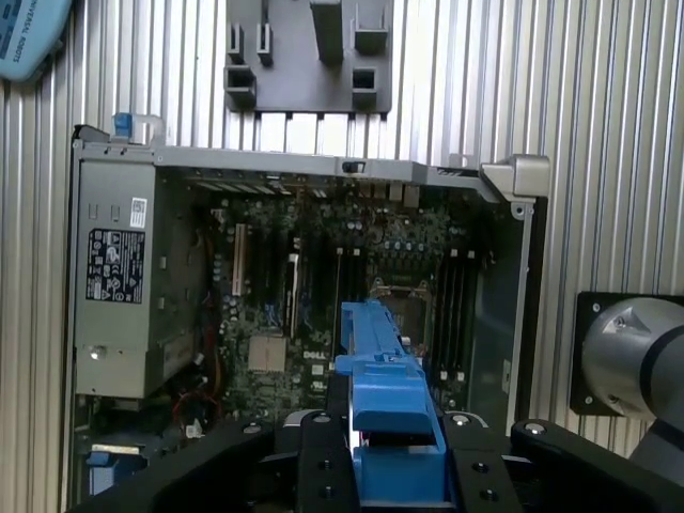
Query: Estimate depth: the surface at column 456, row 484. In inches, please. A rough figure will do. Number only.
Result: 4
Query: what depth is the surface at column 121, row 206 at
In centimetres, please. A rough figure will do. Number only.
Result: 37
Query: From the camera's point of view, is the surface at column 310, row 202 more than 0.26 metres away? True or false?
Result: True
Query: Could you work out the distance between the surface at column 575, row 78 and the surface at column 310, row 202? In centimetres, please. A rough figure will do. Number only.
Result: 37
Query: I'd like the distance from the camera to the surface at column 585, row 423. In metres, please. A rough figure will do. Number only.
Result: 0.55
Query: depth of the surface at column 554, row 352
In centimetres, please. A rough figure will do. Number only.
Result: 55
